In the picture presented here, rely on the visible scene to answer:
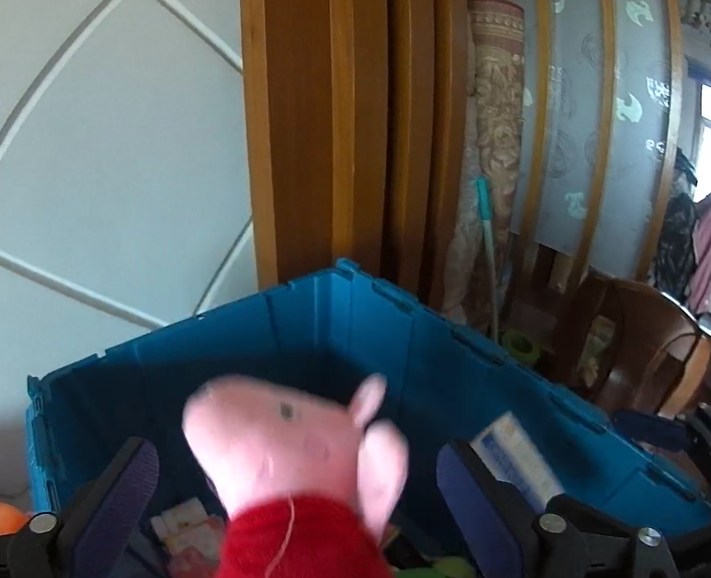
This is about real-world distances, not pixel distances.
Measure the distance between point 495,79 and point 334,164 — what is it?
0.59 metres

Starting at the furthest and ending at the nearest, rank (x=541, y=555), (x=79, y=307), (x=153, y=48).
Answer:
(x=79, y=307), (x=153, y=48), (x=541, y=555)

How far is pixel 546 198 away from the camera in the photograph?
1.19 m

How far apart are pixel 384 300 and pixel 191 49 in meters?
0.46

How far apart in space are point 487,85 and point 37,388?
1082mm

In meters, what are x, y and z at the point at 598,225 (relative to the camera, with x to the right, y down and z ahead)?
(0.808, -0.230, 1.080)

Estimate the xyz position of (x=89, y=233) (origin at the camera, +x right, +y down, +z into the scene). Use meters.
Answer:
(-0.366, -0.090, 0.444)

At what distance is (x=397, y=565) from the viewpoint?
0.40 metres

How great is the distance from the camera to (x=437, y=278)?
92.7 cm

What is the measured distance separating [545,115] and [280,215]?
0.98 m

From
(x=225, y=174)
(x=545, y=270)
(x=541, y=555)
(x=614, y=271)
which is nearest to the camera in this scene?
(x=541, y=555)

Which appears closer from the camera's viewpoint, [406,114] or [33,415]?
[33,415]

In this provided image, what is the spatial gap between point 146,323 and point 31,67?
1.460ft

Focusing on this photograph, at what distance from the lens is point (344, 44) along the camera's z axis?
1.619 ft

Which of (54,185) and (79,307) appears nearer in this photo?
(54,185)

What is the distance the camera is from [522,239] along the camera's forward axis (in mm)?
1263

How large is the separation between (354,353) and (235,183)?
0.34m

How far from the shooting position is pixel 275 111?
484mm

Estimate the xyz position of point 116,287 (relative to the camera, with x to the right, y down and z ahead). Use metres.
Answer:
(-0.357, -0.011, 0.502)

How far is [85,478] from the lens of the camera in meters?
0.26

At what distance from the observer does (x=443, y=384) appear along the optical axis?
40.5cm

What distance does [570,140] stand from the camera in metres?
1.04

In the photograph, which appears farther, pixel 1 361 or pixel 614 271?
pixel 614 271
